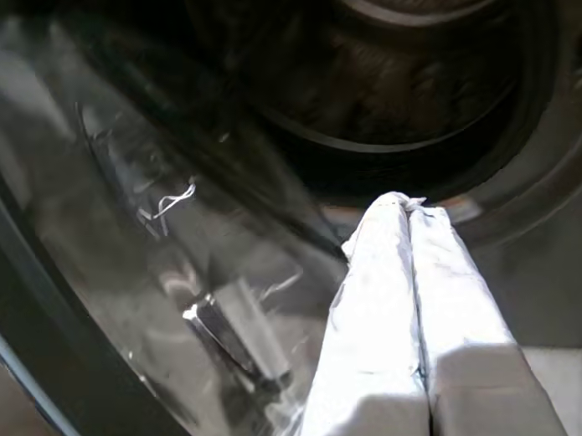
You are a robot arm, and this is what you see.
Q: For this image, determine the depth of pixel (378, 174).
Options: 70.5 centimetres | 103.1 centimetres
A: 70.5 centimetres
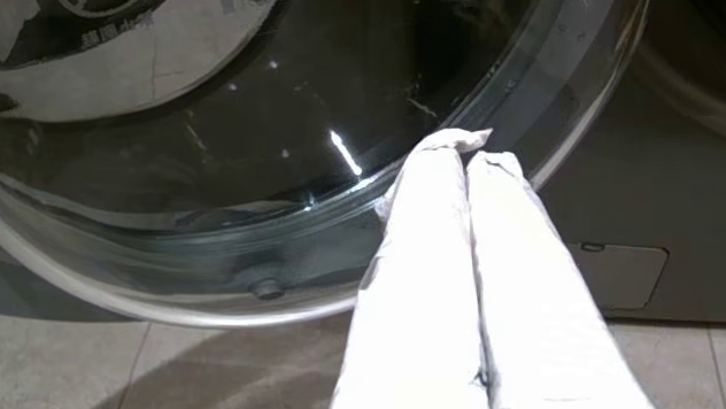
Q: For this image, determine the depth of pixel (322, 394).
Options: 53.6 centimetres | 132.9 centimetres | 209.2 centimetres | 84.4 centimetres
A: 84.4 centimetres
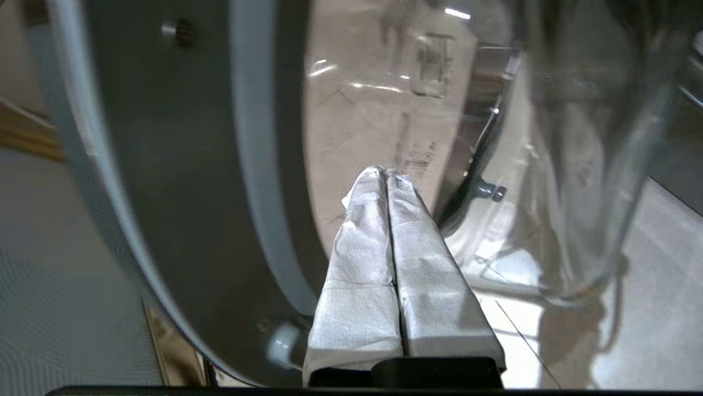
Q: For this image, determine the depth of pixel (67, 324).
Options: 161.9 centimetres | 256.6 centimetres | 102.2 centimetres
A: 102.2 centimetres
